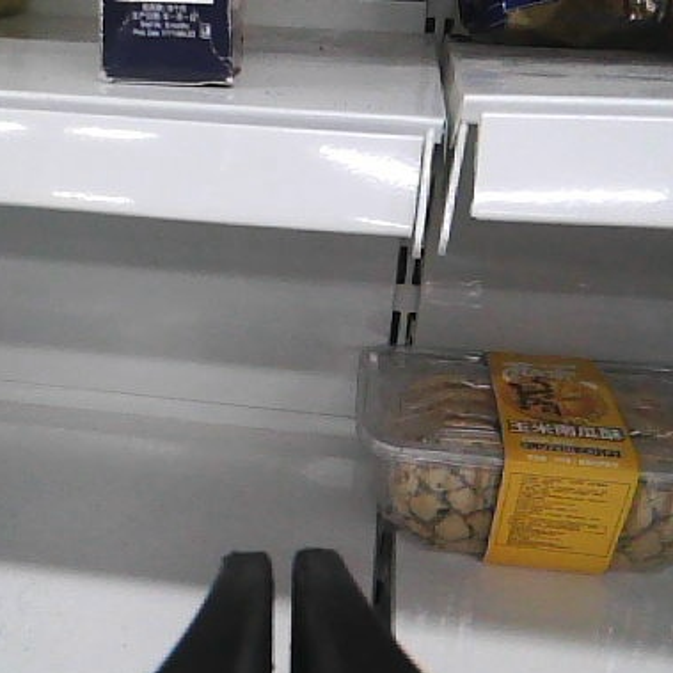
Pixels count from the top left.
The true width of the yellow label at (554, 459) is 7cm.
